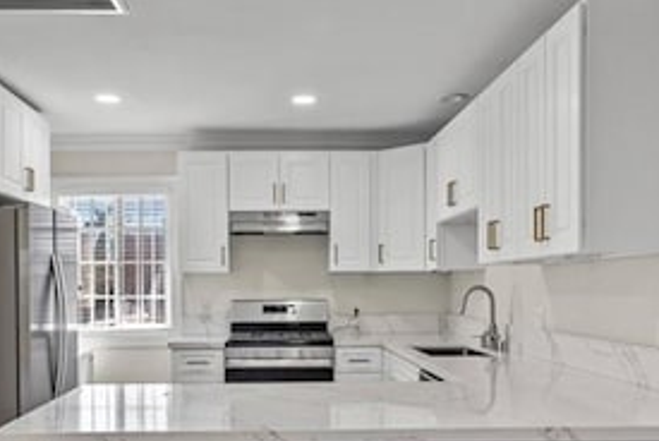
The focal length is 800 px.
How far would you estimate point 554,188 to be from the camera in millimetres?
2998

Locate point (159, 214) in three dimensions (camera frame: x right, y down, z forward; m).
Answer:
(-1.30, -0.04, 6.03)

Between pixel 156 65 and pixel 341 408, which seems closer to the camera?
pixel 341 408

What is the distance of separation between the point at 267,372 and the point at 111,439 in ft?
10.9

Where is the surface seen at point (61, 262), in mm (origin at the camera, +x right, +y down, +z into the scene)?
(-1629, 256, 4757)

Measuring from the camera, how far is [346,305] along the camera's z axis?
6099 mm

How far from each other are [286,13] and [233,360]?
2737mm

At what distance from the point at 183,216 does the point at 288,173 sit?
822 millimetres

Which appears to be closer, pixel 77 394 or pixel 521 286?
pixel 77 394

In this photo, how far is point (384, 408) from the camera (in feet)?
8.24

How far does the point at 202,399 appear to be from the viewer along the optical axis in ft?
8.69

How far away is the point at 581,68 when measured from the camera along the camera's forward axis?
111 inches

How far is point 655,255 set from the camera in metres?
2.95

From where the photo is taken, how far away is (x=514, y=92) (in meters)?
3.52

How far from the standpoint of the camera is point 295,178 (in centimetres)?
574

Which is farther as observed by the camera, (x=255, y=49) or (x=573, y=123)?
(x=255, y=49)

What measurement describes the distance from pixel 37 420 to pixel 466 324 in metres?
3.80

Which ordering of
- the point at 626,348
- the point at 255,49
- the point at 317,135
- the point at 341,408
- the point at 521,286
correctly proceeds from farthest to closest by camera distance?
the point at 317,135 > the point at 521,286 > the point at 255,49 > the point at 626,348 > the point at 341,408

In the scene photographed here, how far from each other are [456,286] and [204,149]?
2.11 meters

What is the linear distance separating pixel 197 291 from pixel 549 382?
3.33 metres

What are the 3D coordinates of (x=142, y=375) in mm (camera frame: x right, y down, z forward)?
(-1417, 1170, 5910)

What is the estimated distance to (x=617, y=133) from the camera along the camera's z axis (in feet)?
9.27

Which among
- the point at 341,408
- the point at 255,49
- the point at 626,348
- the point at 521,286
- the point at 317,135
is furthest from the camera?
the point at 317,135
